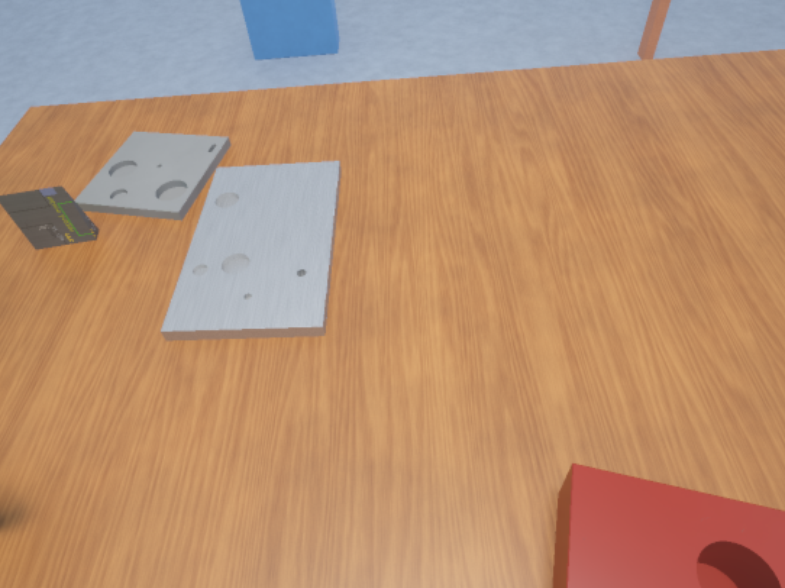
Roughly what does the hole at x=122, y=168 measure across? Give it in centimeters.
2.4 centimeters
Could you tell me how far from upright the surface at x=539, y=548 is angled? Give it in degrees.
90 degrees
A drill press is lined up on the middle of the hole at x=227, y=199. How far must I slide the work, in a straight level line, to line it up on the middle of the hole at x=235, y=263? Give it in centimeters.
7.1 centimeters
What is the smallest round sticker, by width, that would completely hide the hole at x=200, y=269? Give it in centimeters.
1.1 centimeters
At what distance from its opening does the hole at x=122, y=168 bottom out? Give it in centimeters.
0.5 centimeters
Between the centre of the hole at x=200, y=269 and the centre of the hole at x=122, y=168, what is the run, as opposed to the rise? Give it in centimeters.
15.6 centimeters
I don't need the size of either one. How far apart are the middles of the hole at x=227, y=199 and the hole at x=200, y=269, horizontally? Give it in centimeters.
7.3 centimeters
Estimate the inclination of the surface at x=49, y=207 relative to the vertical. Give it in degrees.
0 degrees
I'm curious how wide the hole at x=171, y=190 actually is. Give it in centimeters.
2.6 centimeters
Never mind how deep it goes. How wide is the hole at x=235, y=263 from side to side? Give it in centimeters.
1.9 centimeters
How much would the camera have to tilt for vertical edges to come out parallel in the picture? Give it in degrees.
50 degrees
